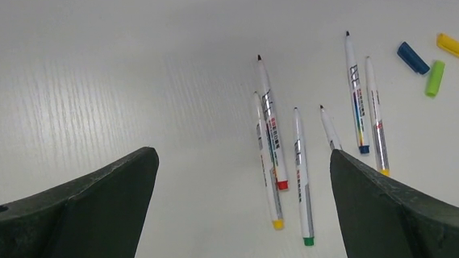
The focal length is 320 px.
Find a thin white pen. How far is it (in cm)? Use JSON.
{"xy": [269, 176], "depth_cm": 29.5}
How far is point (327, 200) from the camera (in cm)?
30.2
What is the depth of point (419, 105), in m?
0.345
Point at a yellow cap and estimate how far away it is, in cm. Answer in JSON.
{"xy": [446, 43], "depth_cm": 36.5}
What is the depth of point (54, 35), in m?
0.289
